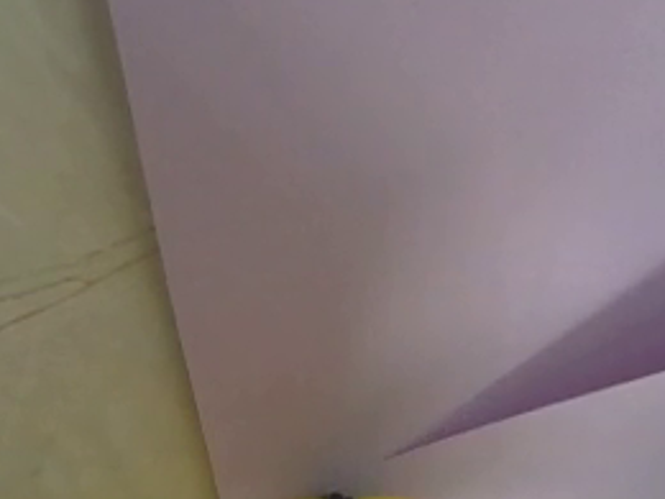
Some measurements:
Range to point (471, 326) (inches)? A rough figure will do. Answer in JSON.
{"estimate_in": 4}

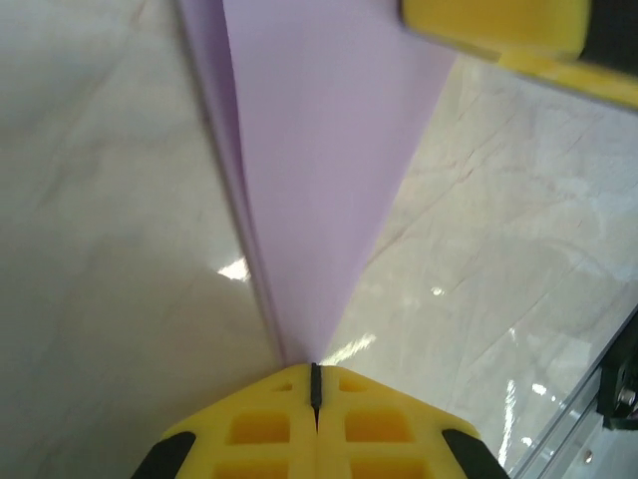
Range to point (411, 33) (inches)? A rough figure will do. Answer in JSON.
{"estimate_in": 4}

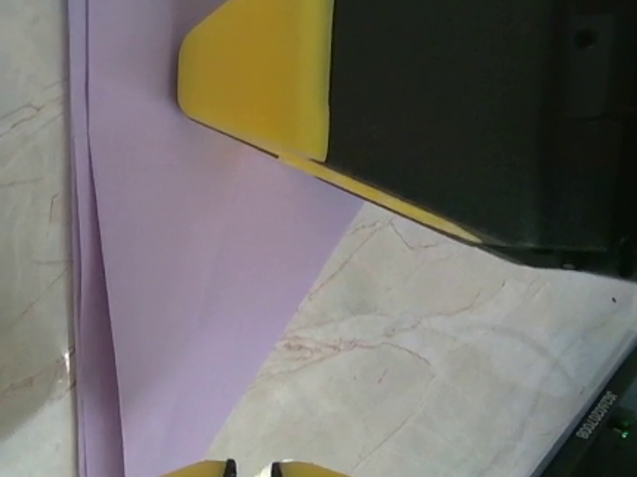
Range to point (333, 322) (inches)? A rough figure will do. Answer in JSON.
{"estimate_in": 6}

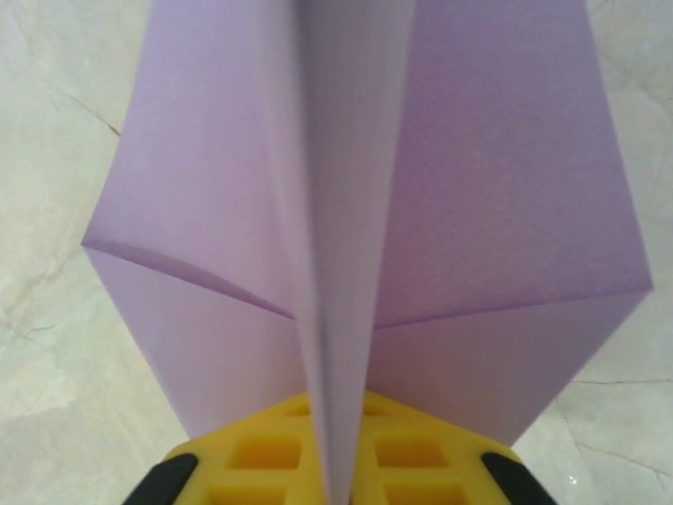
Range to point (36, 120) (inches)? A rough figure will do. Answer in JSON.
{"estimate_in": 4}

